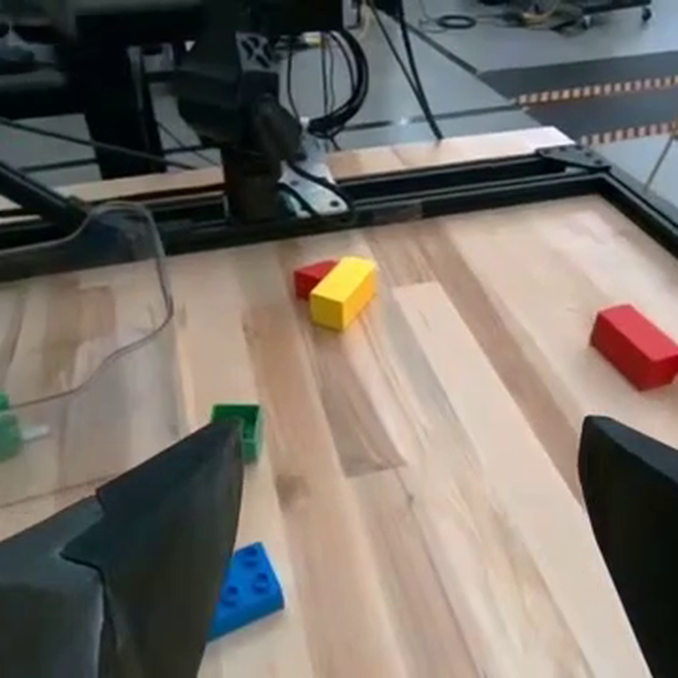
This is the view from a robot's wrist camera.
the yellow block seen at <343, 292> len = 0.073 m
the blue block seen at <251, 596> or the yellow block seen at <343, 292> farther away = The yellow block
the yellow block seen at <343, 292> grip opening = 0.039 m
